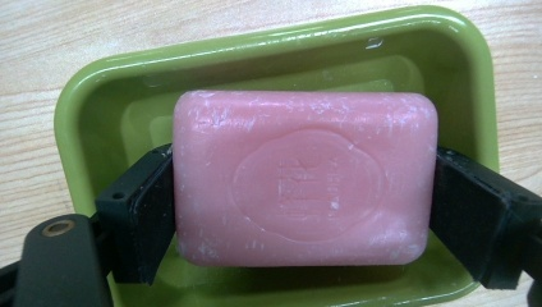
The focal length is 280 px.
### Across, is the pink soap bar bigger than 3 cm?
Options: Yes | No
Yes

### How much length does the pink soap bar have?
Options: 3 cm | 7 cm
7 cm

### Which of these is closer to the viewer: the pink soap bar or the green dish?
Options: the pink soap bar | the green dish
the pink soap bar

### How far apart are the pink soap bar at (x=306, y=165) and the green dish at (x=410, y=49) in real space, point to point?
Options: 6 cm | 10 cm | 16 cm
6 cm

